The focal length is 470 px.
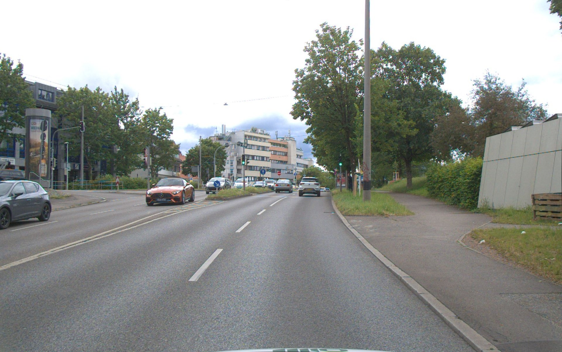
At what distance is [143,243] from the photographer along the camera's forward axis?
10.4 m

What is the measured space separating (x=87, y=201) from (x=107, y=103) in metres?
42.1

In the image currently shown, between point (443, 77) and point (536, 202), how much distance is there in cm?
2910

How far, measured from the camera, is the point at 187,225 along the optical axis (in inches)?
564

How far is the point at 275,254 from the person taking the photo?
30.4 feet

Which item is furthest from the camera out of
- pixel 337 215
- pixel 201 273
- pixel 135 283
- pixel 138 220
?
pixel 337 215

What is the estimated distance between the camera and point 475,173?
21919 millimetres

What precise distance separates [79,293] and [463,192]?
67.3 feet

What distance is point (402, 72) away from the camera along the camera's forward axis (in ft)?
133

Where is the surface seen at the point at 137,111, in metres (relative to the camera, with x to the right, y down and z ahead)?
(-22.48, -8.96, 71.55)

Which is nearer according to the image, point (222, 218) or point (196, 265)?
point (196, 265)

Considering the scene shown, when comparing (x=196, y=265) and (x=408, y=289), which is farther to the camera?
(x=196, y=265)

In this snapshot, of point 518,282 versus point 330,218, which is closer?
point 518,282

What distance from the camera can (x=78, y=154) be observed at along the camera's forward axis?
2503 inches

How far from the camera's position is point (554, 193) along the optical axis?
13.6 m

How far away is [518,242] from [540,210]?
5.53 meters

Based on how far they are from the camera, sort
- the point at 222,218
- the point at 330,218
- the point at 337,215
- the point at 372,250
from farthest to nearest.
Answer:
1. the point at 337,215
2. the point at 330,218
3. the point at 222,218
4. the point at 372,250

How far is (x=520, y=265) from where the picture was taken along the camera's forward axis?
308 inches

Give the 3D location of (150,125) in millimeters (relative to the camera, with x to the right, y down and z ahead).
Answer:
(-22015, -7288, 76874)

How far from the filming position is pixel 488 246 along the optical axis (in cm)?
973

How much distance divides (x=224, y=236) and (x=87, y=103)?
2263 inches

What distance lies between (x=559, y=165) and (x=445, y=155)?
15958 mm

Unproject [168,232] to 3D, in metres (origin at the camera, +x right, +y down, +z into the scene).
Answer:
(-3.14, 1.50, 12.61)
